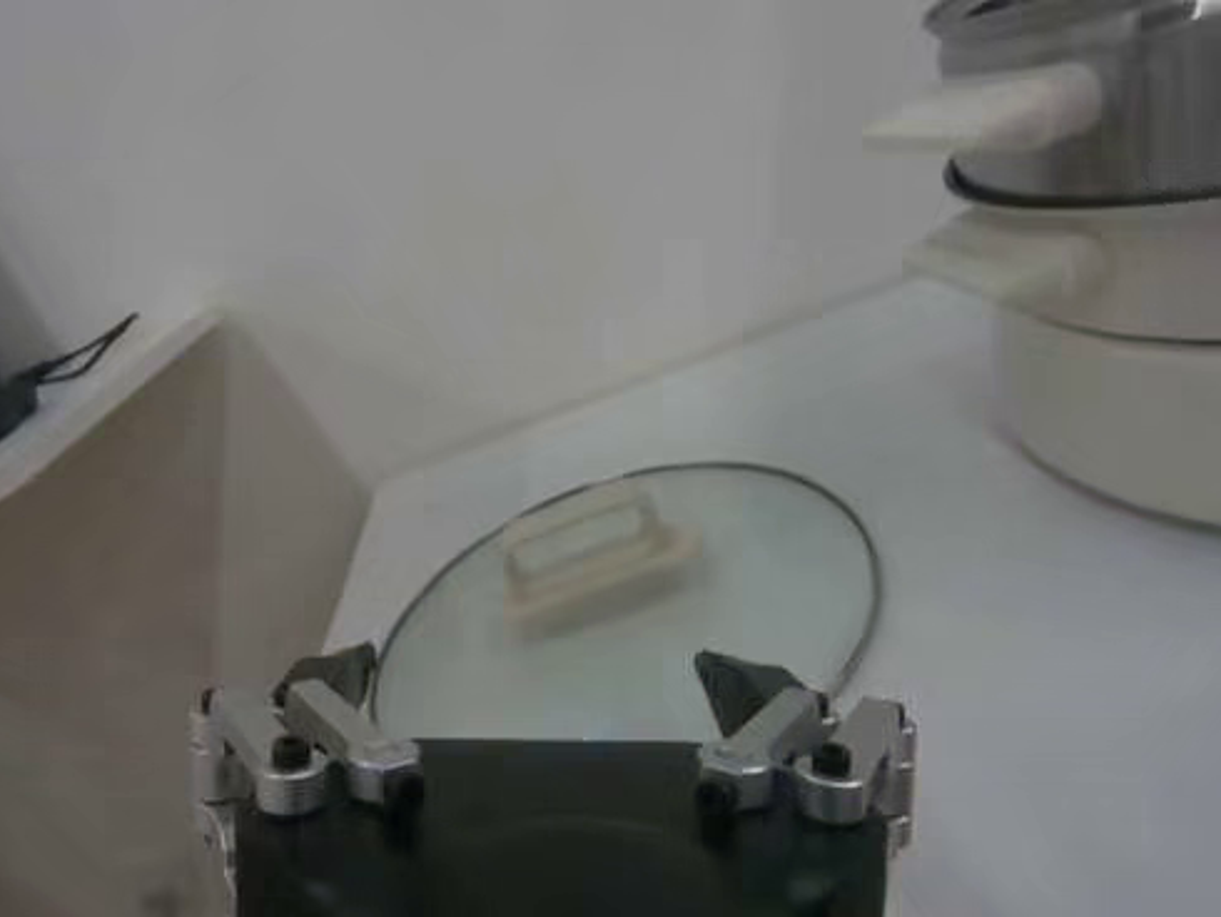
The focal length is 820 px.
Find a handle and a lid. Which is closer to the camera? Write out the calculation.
Handle: pixel (1010, 113), depth ≈ 27.8 cm
Lid: pixel (671, 561), depth ≈ 41.8 cm
Depths: 27.8 < 41.8
Answer: handle
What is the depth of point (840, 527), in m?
0.43
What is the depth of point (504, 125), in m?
0.64
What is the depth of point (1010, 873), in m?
0.26
